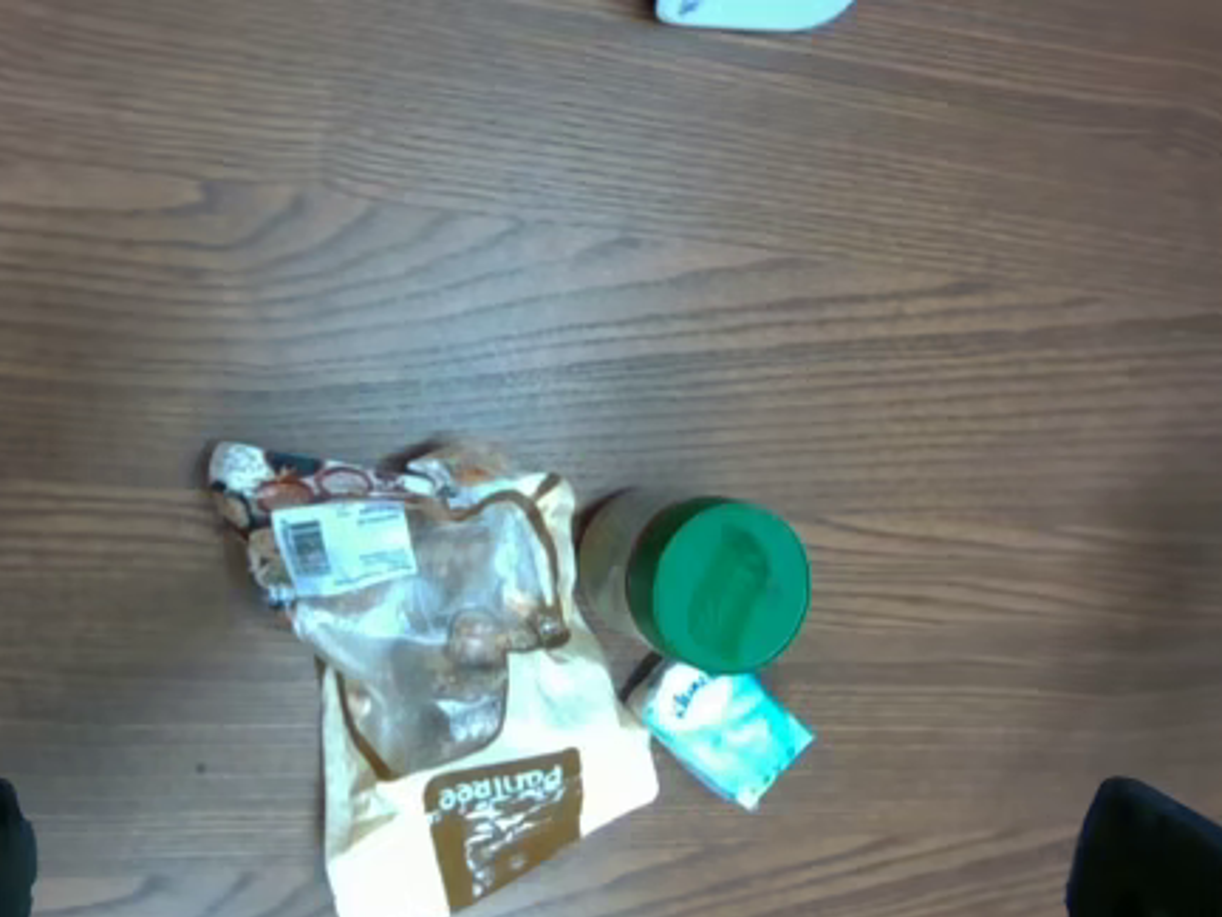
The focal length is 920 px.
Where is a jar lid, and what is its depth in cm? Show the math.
Position in the image: (717, 567)
Opposite edges: (629, 585), (807, 585)
Size in pixels = 807 - 629 = 178 px
True size ≈ 6.8 cm
Distance = focal length · true size / size in pixels = 920 · 6.8 / 178 = 35.1 cm
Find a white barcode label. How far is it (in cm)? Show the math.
Position in the image: (340, 539)
Opposite edges: (285, 556), (409, 531)
Size in pixels = √((409 - 285)² + (556 - 531)²) = 126 px
True size ≈ 4.8 cm
Distance = focal length · true size / size in pixels = 920 · 4.8 / 126 = 35.0 cm
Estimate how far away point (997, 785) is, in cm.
48.4
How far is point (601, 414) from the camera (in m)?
0.412
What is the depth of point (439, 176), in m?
0.385
